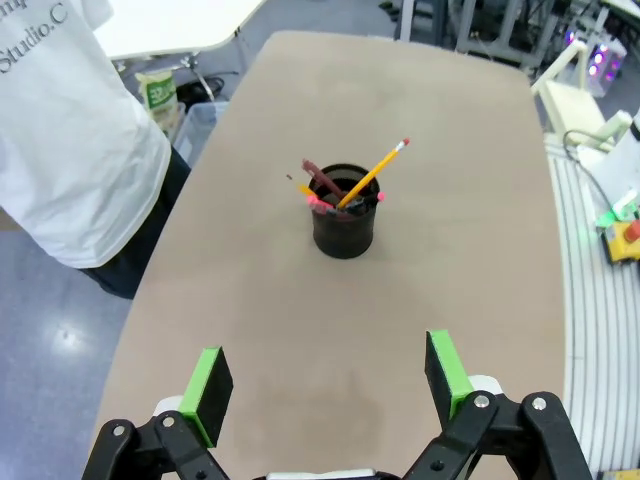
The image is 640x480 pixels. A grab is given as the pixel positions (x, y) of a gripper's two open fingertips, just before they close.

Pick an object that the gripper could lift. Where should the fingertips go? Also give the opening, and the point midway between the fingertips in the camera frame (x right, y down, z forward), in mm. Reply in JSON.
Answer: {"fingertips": [[346, 187], [378, 220]], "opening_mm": 59, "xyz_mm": [46, -50, 418]}

